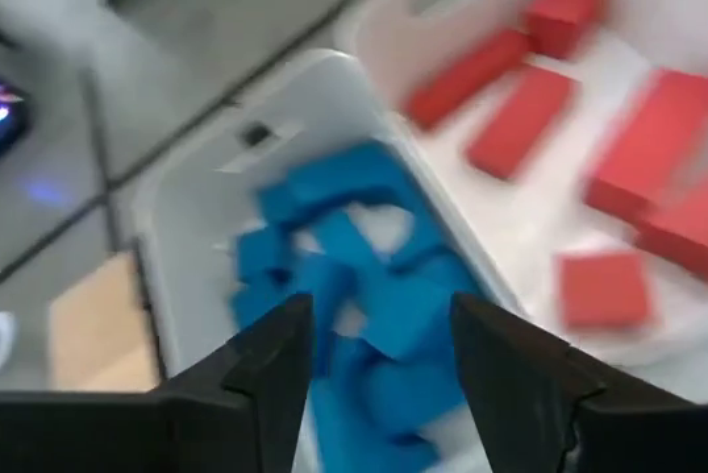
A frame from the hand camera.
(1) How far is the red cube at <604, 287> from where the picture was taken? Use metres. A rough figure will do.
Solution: 0.17 m
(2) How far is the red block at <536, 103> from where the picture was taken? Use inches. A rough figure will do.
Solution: 9 in
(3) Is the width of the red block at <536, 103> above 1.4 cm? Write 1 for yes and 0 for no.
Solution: 1
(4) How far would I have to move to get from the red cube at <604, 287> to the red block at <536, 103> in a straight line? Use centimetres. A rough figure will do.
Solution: 11 cm
